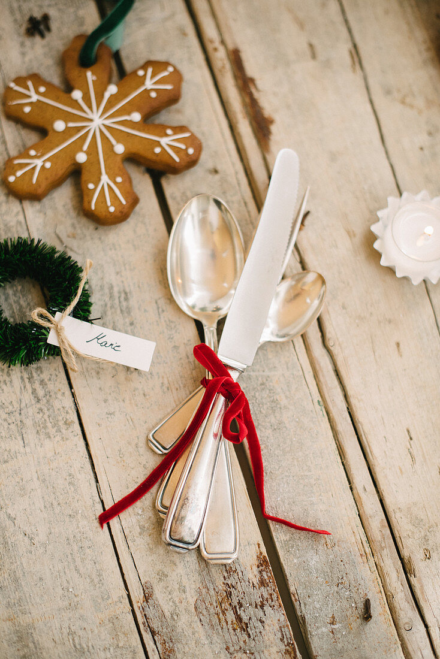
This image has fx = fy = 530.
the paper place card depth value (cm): 31
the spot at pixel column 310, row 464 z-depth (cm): 31
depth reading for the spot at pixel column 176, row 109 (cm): 35
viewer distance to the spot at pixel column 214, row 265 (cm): 32
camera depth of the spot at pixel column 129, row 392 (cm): 32
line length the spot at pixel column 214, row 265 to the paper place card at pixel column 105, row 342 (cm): 8
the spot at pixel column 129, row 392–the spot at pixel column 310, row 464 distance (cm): 12
